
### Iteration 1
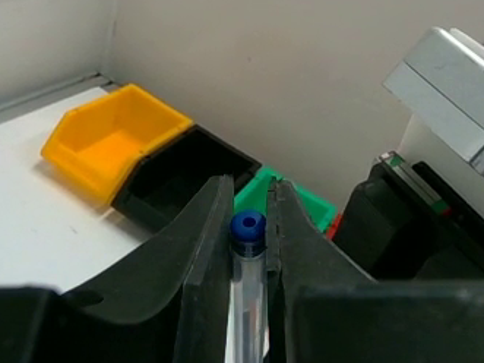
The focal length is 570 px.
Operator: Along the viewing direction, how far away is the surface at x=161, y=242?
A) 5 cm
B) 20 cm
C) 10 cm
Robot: C
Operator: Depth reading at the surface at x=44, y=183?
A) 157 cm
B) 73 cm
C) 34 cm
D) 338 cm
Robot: B
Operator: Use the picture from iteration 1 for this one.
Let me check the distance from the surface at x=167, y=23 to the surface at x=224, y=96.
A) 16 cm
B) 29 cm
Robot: A
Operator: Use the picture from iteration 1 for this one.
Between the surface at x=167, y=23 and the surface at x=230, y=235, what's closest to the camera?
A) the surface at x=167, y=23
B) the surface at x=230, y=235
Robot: B

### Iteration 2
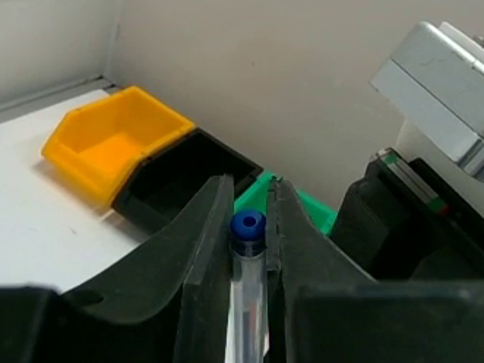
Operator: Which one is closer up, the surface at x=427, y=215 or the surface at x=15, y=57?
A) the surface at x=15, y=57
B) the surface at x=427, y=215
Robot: B
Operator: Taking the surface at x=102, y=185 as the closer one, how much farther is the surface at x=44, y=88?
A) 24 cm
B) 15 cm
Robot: A
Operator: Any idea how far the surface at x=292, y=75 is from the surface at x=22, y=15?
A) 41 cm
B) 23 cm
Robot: A
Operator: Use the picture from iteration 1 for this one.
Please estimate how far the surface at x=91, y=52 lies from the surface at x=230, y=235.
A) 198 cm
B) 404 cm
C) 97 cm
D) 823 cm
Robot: C
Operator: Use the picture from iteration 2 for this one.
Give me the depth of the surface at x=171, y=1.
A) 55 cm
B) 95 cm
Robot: B

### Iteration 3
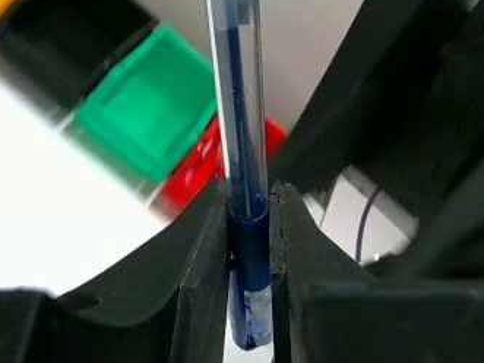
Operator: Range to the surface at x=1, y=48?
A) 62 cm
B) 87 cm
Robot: A
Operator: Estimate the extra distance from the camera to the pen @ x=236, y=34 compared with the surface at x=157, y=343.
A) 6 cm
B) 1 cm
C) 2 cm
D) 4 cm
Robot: D
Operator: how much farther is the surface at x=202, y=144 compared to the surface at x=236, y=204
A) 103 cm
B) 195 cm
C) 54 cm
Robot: C

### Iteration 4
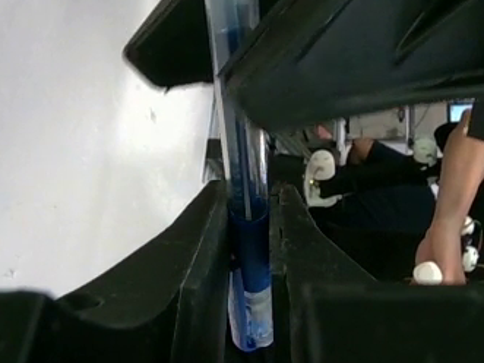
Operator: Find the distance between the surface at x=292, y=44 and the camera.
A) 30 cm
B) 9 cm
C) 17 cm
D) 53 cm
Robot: B
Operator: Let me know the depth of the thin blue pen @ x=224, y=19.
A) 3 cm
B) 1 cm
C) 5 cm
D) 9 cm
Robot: D
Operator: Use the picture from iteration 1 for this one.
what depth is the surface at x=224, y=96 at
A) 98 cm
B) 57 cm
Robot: A
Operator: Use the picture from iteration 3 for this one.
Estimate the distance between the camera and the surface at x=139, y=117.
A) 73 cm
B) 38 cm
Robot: A
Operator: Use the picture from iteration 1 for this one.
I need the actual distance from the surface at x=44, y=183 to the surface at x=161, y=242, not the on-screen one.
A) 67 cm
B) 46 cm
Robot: A
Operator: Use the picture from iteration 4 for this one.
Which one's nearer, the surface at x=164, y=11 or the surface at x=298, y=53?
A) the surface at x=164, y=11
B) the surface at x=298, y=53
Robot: B
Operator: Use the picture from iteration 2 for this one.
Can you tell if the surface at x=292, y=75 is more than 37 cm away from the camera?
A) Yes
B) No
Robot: A
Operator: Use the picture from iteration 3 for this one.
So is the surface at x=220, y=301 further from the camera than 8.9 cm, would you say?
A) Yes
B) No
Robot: A
